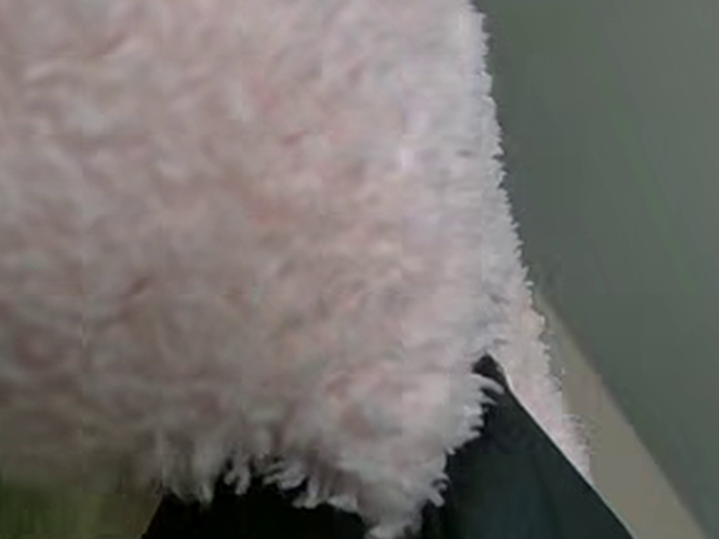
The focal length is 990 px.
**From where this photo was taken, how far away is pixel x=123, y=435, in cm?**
~6.0 centimeters

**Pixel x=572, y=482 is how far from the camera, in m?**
~0.071 meters

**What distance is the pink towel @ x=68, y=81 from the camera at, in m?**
~0.054 meters

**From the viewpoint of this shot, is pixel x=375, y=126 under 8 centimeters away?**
yep

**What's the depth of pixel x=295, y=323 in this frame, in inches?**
~2.4 inches

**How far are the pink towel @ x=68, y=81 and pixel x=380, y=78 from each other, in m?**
~0.020 meters

